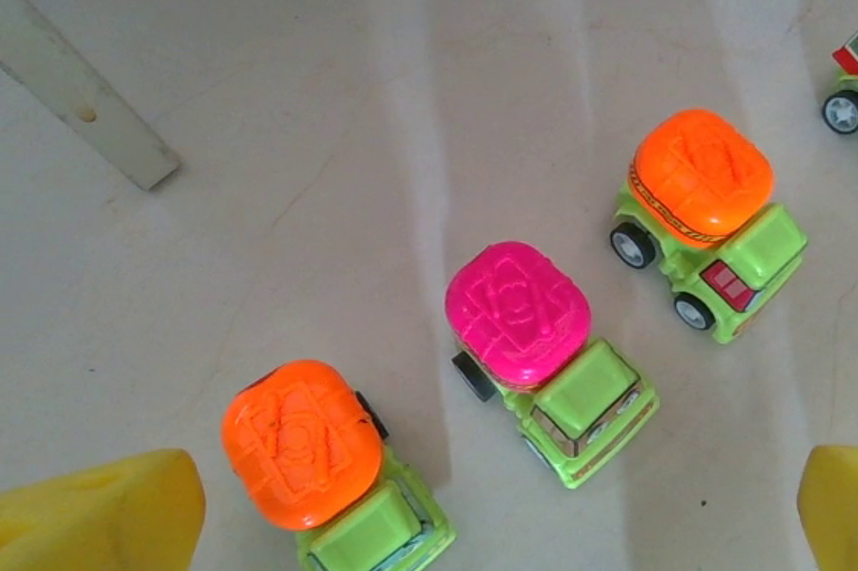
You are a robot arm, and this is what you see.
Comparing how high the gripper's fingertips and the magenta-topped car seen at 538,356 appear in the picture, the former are lower.
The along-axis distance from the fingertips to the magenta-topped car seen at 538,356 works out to 0.030 metres.
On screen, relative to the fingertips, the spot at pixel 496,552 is lower.
